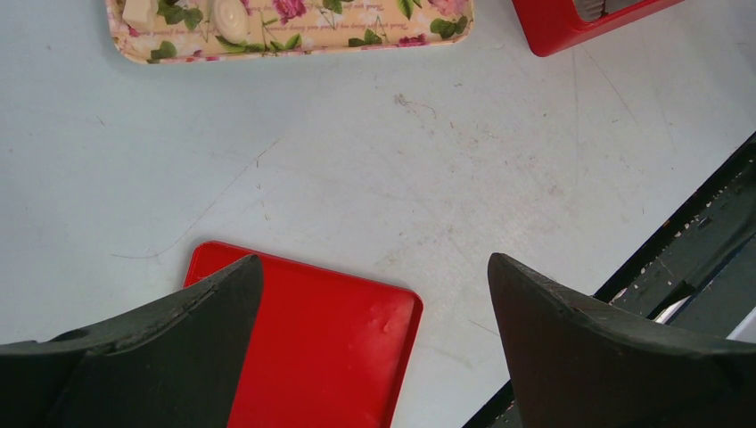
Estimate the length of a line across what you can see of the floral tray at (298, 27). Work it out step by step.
Real span ≈ 29.2 cm
Edge pixels: (110, 31), (468, 31)
Span in the image = 468 − 110 = 358 px
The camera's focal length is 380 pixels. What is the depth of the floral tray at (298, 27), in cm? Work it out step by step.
Distance = focal length × real span / span in the image = 380 × 29.2 / 358 = 31.0 cm
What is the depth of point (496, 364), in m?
0.364
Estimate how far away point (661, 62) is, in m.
0.383
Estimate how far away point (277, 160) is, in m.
0.330
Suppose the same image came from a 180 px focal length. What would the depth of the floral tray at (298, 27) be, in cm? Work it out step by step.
Distance = focal length × real span / span in the image = 180 × 29.2 / 358 = 14.7 cm
